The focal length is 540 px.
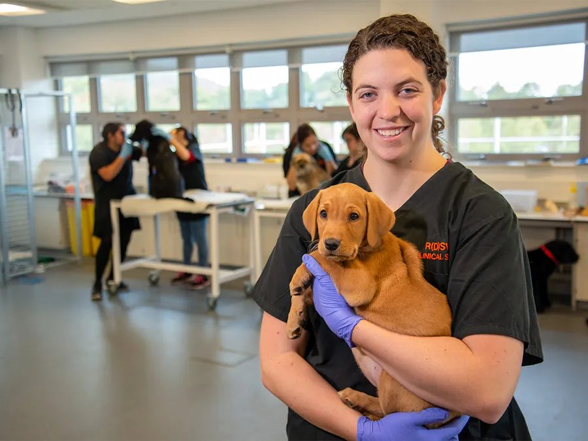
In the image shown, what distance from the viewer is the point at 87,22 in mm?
6949

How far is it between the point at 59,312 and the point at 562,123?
494cm

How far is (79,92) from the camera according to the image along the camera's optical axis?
25.3 ft

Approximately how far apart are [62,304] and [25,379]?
1675 millimetres

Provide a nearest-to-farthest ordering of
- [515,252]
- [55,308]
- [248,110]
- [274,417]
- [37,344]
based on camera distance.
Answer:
[515,252] < [274,417] < [37,344] < [55,308] < [248,110]

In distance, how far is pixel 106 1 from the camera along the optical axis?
5.62 meters

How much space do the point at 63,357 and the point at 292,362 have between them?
3.06 meters

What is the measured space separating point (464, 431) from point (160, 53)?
6482 mm

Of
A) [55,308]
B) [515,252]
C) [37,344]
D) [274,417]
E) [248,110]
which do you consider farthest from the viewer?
[248,110]

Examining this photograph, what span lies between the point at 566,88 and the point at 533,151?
25.2 inches

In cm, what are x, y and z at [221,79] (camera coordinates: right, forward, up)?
(-89, 658, 172)

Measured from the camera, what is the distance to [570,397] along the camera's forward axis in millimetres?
3080

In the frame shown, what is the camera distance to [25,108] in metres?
5.82

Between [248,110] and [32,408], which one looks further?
[248,110]

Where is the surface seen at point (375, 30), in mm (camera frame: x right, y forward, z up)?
(175, 1148, 405)

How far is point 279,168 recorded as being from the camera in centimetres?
610

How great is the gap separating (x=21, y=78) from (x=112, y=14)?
6.05ft

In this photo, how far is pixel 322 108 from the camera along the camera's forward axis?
605cm

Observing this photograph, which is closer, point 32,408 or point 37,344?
point 32,408

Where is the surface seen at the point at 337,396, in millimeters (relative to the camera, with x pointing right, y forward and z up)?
(95, 1179, -386)

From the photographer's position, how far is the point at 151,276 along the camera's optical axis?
223 inches

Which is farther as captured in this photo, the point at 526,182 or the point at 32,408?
the point at 526,182

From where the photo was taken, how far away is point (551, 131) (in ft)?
17.0
